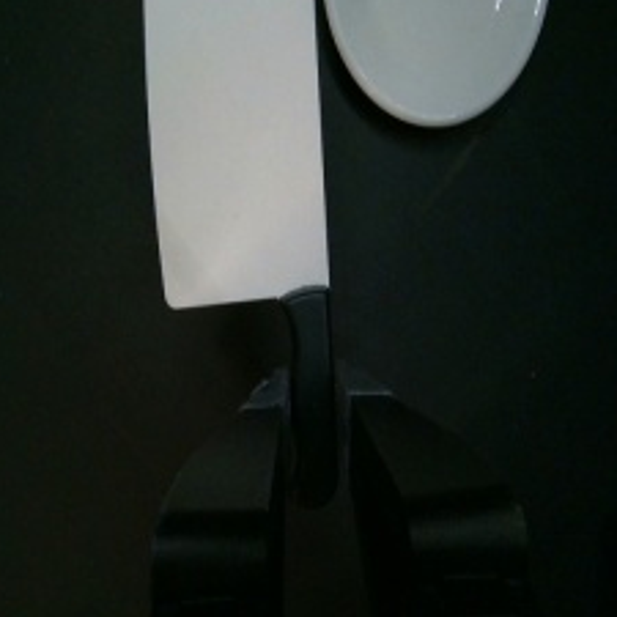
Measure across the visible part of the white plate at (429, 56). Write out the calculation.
True size: about 7.6 cm
Edges: (341, 56), (527, 56)
Apparent size = 527 - 341 = 186 px
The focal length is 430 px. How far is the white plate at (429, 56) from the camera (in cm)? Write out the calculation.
Distance from the camera = focal length * true size / apparent size = 430 * 7.6 / 186 = 17.6 cm
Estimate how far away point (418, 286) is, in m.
0.19
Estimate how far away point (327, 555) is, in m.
0.20
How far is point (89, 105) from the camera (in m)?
0.18
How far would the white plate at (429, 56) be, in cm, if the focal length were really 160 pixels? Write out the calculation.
Distance from the camera = focal length * true size / apparent size = 160 * 7.6 / 186 = 6.5 cm
